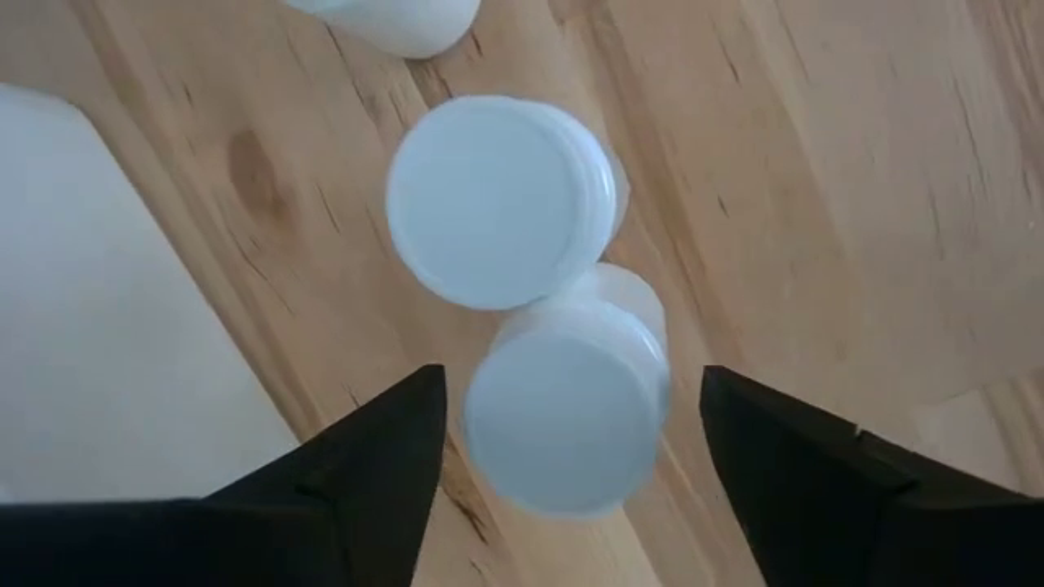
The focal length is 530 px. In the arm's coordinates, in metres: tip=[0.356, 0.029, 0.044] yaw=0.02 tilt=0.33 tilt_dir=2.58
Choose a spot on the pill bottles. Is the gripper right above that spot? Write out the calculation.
Pill bottles: at (561, 400)
Going straight down, the gripper lands at: (581, 385)
Gap right in the picture ~ 0.000 m
Gap up in the picture ~ 0.004 m
Picture right, in the arm's axes = (cos(yaw), sin(yaw)) = (cos(0.02), sin(0.02)) = (1.000, 0.020)
Picture up, in the arm's axes = (-sin(yaw), cos(yaw)) = (-0.020, 1.000)
Move = gap right * picture right + gap up * picture up = 0.000 * (1.000, 0.020) + 0.004 * (-0.020, 1.000) = (0.000, 0.004) m
Goal = tip + move = (0.356, 0.029) + (0.000, 0.004) = (0.356, 0.033) m
Length of the move = sqrt(0.000**2 + 0.004**2) = 0.004 m
Lined up (within 0.02 m)? 0.004 < 0.02, so yes
